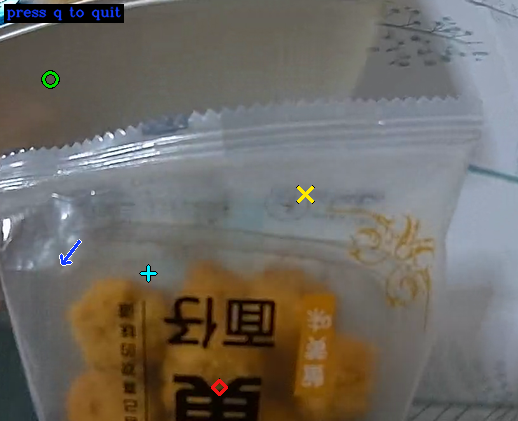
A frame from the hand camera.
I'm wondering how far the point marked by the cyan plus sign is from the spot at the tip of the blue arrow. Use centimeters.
1.7 centimeters
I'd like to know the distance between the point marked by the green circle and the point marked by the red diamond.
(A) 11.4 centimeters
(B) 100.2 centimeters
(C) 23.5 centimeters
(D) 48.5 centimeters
A
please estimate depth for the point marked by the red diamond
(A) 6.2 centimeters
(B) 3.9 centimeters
A
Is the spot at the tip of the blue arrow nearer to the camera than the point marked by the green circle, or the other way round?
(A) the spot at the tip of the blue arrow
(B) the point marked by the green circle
A
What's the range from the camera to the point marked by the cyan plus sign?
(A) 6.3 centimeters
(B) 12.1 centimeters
A
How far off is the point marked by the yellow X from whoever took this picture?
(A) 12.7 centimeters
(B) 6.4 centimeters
B
